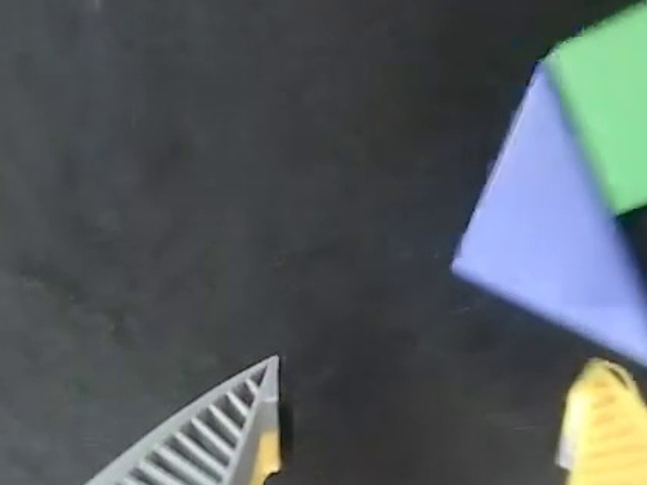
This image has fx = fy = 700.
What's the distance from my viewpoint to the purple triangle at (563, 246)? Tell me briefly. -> Roughly 14.7cm from the viewpoint.
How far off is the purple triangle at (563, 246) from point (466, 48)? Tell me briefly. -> ~4.7cm
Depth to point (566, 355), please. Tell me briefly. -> Somewhere near 15.6cm.
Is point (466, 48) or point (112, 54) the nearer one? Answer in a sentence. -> Point (466, 48) is the nearer one.
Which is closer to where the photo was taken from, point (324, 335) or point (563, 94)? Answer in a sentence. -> Point (563, 94) is closer.
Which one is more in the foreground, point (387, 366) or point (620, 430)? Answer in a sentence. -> Point (620, 430) is closer.
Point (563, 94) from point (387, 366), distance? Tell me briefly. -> roughly 7.5cm
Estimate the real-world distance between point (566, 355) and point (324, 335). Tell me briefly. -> Estimated: 5.8cm.
